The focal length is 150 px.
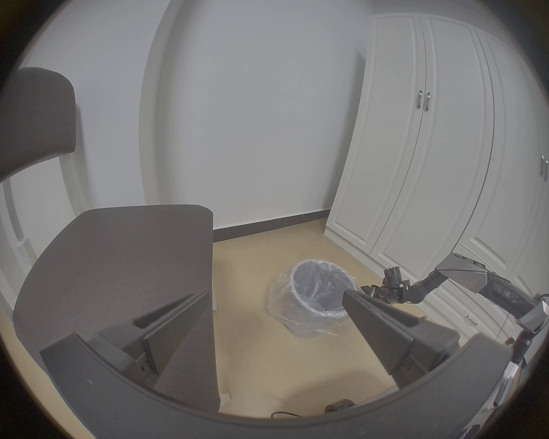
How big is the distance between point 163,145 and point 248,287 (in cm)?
74.1

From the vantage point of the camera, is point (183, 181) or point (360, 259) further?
point (360, 259)

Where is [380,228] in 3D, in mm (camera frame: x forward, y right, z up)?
(776, 636, -49)

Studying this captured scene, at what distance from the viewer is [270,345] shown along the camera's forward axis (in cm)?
43.1

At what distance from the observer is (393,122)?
583 mm

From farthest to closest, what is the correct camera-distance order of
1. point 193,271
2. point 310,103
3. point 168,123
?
point 310,103 → point 168,123 → point 193,271

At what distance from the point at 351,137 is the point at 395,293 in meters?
1.280

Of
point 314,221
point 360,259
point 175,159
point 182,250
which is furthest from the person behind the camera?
point 314,221

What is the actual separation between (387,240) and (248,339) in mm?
882

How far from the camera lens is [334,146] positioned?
42.02 inches

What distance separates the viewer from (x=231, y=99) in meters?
0.544

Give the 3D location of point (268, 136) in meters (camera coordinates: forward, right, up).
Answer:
(0.746, -0.038, 0.463)

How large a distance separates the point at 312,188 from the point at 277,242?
52.4 centimetres

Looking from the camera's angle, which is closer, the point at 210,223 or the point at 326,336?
the point at 210,223

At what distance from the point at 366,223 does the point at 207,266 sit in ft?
3.120

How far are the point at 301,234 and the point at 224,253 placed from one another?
600mm

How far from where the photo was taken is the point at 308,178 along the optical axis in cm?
107.5

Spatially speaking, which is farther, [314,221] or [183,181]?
[314,221]

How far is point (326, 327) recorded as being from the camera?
0.351 meters

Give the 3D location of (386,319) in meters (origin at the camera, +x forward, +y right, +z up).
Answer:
(0.049, 0.050, -0.045)

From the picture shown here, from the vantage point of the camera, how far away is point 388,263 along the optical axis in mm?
743

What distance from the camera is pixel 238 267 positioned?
741 millimetres

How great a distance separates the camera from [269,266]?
0.790 meters
